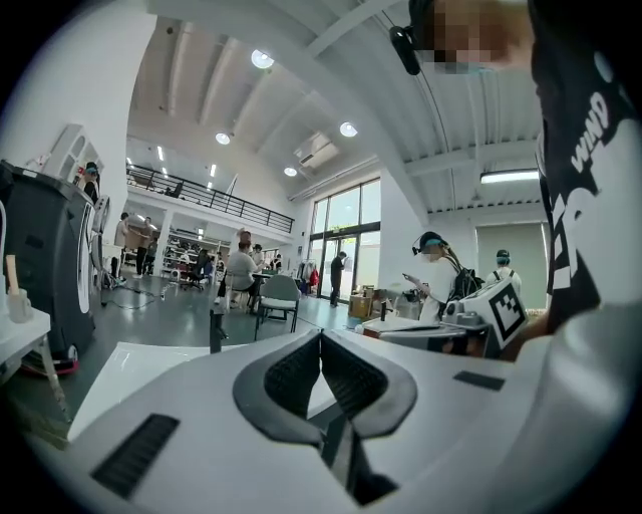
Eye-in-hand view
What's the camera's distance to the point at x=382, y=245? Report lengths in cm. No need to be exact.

401 cm.

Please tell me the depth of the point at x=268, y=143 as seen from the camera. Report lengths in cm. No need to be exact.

484 cm.

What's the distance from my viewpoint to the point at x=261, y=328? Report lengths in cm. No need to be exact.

193 cm.

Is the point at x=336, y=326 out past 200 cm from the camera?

Yes.

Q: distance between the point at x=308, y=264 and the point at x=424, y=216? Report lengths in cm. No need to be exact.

414 cm.

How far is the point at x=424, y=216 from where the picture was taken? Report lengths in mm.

2898 mm.

